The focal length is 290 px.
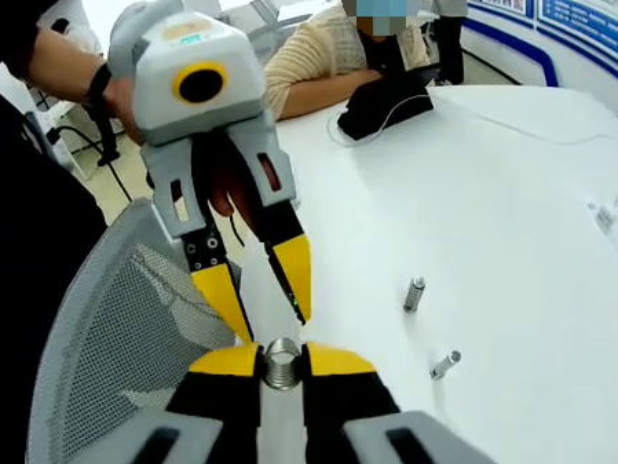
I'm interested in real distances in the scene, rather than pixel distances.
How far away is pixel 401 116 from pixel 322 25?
28.7 cm

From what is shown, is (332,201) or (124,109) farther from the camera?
(332,201)

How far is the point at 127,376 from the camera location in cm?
22.3

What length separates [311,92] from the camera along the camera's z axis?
58.4cm

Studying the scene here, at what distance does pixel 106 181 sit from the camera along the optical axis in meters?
2.20

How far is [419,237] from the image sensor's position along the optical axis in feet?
1.19

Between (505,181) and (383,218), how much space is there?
0.23 metres

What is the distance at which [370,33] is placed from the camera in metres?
0.53

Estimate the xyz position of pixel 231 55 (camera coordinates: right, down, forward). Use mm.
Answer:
(-35, -82, 113)

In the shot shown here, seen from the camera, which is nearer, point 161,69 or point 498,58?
point 161,69

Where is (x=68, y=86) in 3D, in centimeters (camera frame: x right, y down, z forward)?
(-22.7, -13.5, 17.7)

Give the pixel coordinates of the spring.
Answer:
[281, 361]

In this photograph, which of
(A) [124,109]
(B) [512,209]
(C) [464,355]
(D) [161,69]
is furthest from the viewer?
(B) [512,209]

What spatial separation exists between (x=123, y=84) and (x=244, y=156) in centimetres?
13.3

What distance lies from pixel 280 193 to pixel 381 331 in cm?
20.6

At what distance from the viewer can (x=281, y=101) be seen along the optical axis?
570mm

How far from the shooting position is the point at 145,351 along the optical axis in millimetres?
252

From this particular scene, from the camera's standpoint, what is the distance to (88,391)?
0.18 m
